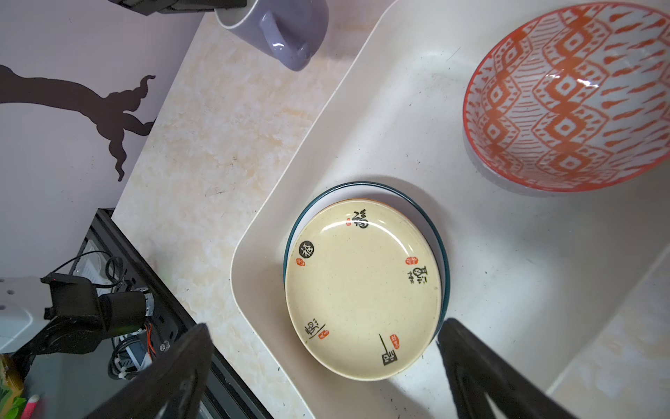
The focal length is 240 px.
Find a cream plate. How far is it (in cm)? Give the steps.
Position in the image: (362, 286)
Endpoints: (290, 316), (436, 262)
Apparent size = sqrt((436 - 290)^2 + (316 - 262)^2) = 156 px
True size: about 15.2 cm
Depth = focal length * true size / apparent size = 240 * 15.2 / 156 = 23.4 cm
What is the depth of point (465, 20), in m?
0.245
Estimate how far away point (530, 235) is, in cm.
21.7
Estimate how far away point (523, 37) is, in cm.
17.5
